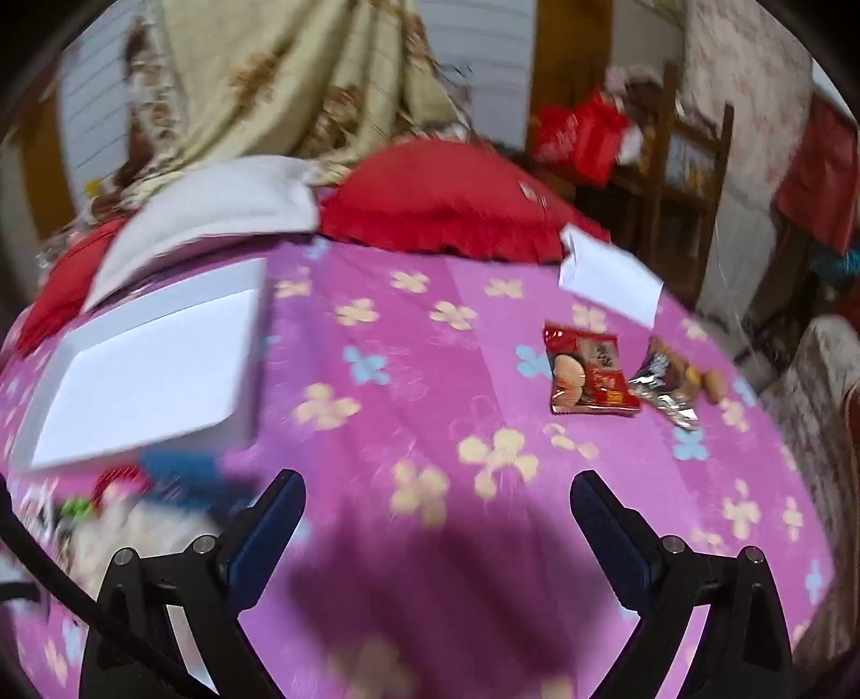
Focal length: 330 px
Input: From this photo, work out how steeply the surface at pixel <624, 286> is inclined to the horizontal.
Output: 29°
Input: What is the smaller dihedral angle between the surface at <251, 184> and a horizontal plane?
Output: 19°
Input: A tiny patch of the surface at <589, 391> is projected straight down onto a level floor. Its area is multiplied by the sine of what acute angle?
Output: 77°
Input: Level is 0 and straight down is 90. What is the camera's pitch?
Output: 43°
